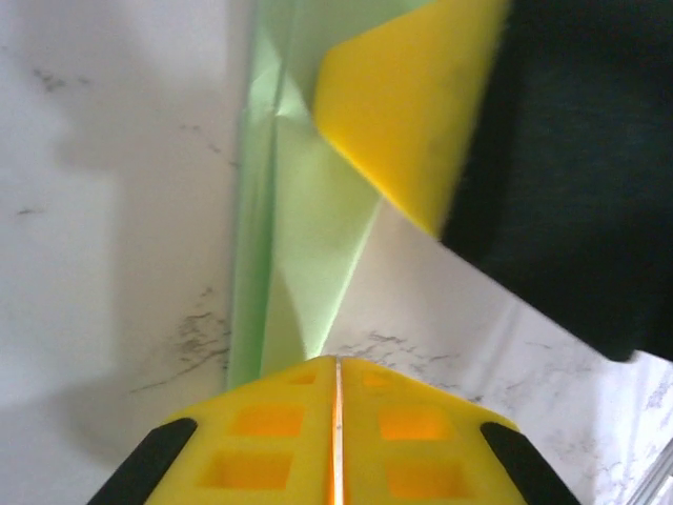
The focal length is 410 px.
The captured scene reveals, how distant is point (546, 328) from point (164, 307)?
16.6cm

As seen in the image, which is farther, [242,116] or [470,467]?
[242,116]

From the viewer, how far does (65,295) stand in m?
0.065

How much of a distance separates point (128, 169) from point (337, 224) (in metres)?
0.045

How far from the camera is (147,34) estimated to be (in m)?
0.064

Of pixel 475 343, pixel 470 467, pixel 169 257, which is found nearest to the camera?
pixel 470 467

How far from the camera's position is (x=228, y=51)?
0.237 feet

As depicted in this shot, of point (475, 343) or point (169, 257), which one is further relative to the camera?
point (475, 343)

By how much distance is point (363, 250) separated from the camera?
10.3 centimetres

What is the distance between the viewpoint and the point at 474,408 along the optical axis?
68 mm

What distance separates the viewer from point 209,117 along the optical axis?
73 mm

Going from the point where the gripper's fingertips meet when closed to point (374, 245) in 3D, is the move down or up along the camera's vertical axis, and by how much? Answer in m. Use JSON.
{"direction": "up", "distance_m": 0.031}

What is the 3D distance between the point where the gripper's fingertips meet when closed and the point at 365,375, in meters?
0.017

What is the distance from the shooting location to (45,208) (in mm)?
61

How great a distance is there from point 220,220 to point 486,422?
2.26 inches

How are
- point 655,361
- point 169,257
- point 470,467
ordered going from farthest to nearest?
point 655,361 → point 169,257 → point 470,467

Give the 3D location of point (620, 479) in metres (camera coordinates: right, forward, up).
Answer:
(0.242, 0.345, -0.193)

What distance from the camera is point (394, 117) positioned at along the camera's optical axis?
0.063 metres

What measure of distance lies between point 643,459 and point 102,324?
0.490 meters

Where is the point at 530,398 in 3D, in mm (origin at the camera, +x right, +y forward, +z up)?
(90, 188, -68)

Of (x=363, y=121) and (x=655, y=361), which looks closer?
(x=363, y=121)

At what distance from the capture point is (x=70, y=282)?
65 mm

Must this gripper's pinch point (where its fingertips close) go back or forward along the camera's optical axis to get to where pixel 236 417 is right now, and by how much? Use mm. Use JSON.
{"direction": "back", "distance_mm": 29}

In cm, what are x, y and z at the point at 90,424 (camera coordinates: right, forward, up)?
(-4.3, 7.2, -3.1)

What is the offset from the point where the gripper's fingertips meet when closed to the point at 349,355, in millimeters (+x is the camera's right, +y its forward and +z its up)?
(3, 13, 2)

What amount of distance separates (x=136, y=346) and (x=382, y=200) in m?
0.063

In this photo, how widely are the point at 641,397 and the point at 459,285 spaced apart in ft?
0.997
